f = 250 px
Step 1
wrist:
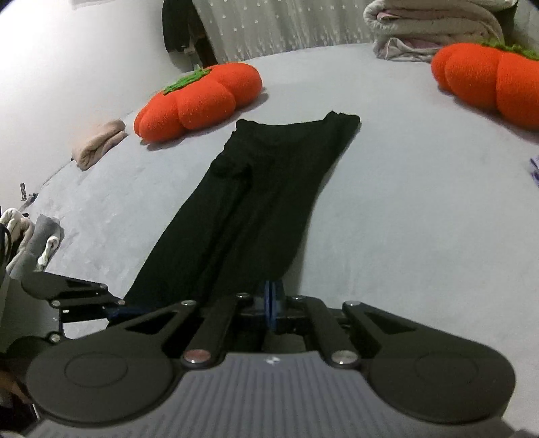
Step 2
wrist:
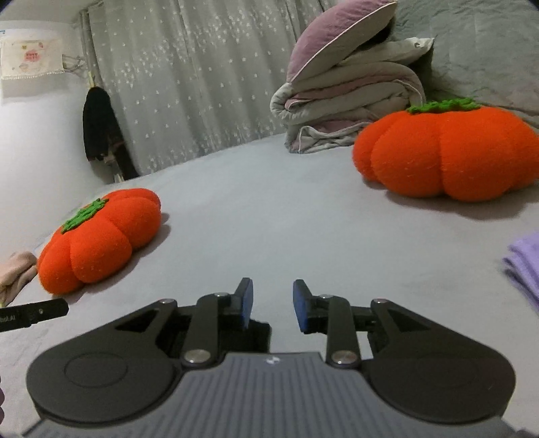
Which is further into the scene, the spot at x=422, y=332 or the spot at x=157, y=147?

spot at x=157, y=147

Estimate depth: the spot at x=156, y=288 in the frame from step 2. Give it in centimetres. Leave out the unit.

34.0

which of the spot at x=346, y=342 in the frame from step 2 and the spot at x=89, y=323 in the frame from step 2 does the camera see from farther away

spot at x=89, y=323 in the frame from step 2

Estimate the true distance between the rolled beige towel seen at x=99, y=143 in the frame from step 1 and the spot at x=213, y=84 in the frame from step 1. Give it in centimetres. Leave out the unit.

51.1

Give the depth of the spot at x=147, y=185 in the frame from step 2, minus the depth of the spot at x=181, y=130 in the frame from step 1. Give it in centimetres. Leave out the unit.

57.3

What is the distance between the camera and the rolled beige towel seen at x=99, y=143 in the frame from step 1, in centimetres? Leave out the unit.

70.0

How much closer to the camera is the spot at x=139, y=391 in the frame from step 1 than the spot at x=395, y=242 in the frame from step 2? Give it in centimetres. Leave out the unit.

24.6

